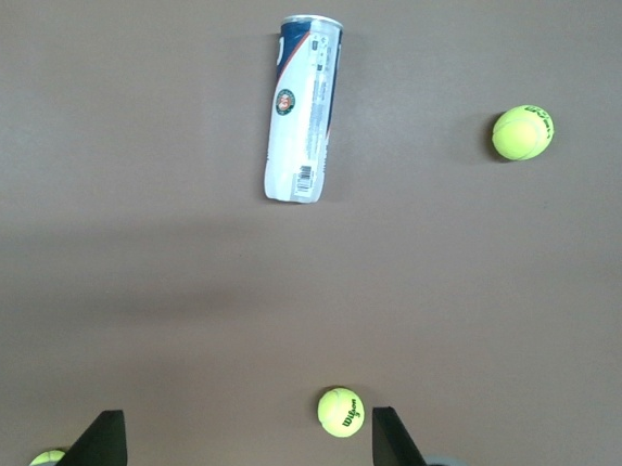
> What's the spacing between the jaw tips and the can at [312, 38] (m)?
~0.439 m
